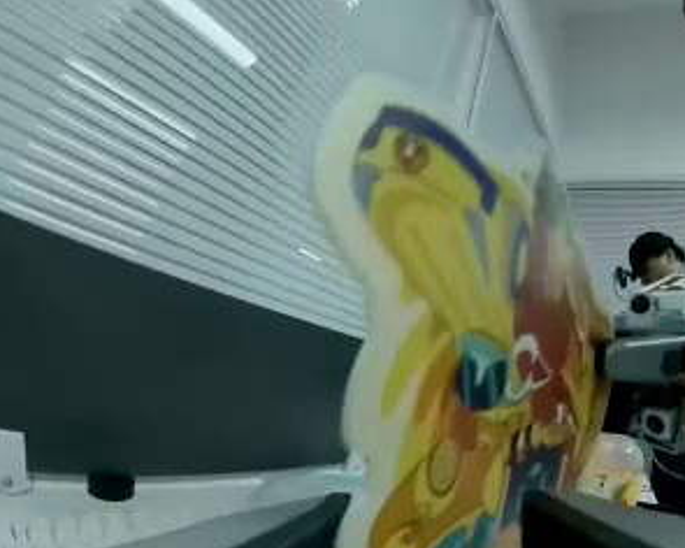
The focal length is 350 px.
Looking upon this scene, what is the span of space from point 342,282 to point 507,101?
3.956 ft

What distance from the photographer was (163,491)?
38.2 cm

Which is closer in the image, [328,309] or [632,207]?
[328,309]

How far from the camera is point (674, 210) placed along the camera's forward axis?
1469mm

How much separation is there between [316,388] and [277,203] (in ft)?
1.00

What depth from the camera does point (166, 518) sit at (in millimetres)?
318

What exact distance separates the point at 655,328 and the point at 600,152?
237.7 centimetres

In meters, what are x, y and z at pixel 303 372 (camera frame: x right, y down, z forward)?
(-0.066, 0.156, 0.555)

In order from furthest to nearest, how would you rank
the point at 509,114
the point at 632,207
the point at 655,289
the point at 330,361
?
the point at 632,207 → the point at 509,114 → the point at 330,361 → the point at 655,289

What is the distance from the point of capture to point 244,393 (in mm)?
484

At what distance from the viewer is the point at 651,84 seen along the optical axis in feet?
5.76

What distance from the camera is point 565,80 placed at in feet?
7.26

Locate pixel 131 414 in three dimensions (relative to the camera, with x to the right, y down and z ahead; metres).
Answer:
(-0.252, 0.152, 0.377)

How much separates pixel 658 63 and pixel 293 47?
2.85 m

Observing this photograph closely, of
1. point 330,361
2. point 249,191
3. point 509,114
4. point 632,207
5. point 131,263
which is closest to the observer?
point 131,263

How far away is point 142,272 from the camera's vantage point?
0.39 m

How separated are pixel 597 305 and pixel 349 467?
1.892ft

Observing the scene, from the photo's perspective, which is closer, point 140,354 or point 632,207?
point 140,354

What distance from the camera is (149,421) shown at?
0.39 m

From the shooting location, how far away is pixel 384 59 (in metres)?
0.74

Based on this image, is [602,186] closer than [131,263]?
No

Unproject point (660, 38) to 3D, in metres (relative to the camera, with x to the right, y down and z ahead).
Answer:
(2.249, -1.972, 1.766)

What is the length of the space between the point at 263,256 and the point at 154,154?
0.20 m
